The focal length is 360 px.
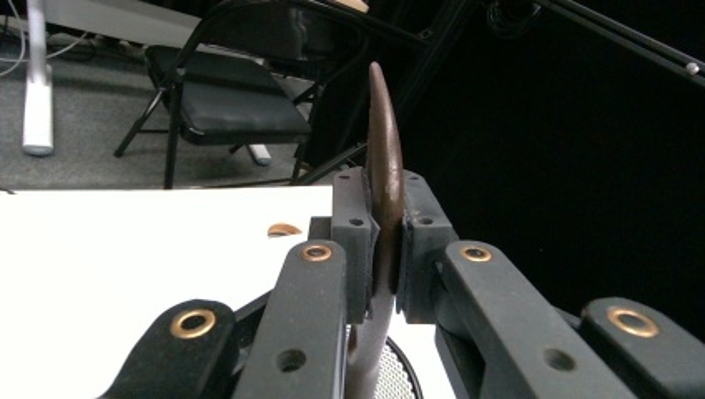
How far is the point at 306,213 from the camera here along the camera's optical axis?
1.519ft

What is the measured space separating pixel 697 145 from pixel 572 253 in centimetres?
37.1

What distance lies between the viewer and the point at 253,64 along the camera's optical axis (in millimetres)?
1213

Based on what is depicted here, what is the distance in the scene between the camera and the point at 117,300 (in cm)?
26.3

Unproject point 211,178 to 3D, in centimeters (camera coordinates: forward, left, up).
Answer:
(135.9, 52.8, 7.9)

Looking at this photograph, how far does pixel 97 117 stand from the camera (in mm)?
1333

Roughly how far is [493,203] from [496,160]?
0.14 metres

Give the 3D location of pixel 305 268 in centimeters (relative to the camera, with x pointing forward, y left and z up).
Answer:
(7.1, 0.9, -1.4)

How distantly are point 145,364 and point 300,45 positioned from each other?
92.6cm

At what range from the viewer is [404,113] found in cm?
135.4

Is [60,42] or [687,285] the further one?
[60,42]

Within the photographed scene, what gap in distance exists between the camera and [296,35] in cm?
84.2

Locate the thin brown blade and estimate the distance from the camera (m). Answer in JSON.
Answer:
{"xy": [384, 167], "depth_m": 0.092}

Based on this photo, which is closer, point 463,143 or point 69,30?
point 463,143

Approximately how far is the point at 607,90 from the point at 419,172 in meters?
0.64

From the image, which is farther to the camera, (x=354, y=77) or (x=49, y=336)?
(x=354, y=77)

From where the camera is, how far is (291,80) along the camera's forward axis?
2.17 metres

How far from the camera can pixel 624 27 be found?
846 millimetres
